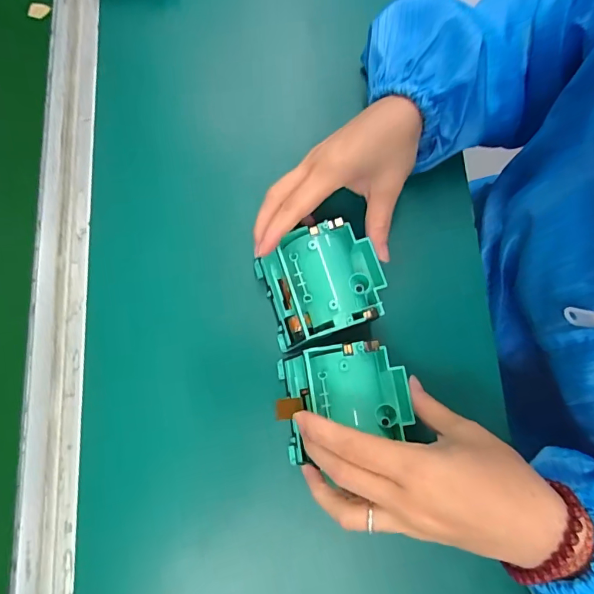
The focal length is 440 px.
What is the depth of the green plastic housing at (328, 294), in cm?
30.5
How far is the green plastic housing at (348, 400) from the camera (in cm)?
28.9
